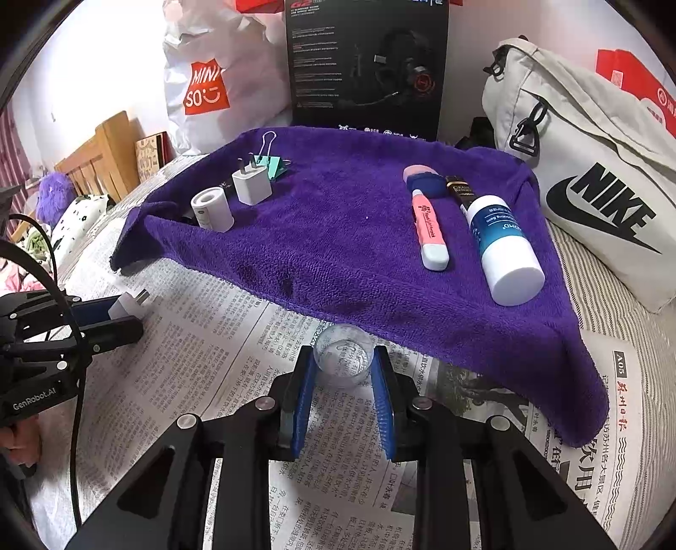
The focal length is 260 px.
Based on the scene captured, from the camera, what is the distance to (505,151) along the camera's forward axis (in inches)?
8.23

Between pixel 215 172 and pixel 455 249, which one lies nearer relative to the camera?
pixel 455 249

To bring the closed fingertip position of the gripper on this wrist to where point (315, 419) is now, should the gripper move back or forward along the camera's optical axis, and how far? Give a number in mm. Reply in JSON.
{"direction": "back", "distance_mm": 21}

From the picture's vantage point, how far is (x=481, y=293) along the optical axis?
0.477 feet

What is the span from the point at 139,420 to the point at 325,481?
0.352ft

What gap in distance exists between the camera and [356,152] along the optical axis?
0.852 feet

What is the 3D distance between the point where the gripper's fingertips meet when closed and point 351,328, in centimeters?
1.7

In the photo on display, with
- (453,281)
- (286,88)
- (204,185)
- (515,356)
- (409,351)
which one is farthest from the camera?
(286,88)

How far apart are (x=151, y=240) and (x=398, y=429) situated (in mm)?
220

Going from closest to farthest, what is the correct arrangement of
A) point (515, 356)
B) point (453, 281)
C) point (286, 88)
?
point (515, 356) → point (453, 281) → point (286, 88)

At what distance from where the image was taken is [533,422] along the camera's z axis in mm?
96

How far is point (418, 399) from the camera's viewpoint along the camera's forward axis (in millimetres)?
81

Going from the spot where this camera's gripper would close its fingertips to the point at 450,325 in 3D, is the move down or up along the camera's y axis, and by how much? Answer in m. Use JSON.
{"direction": "up", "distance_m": 0.020}

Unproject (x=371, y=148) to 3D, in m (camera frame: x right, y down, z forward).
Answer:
(0.030, -0.151, 0.252)

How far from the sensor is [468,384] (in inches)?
4.53

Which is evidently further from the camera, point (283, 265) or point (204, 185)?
point (204, 185)

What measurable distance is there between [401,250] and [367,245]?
0.023 meters

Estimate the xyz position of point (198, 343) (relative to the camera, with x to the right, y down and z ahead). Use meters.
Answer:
(-0.085, 0.033, 0.133)

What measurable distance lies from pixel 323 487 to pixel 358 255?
135mm

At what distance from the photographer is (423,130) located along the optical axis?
28.2 centimetres

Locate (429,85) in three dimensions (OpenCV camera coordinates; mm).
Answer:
(104, -244, 232)

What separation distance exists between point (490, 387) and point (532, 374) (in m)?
0.024

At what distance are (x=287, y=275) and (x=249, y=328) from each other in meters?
0.043

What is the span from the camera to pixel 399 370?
123 mm

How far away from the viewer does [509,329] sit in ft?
0.306

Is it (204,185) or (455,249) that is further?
(204,185)

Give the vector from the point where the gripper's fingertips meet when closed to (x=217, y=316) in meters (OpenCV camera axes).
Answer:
(-0.078, -0.019, 0.016)
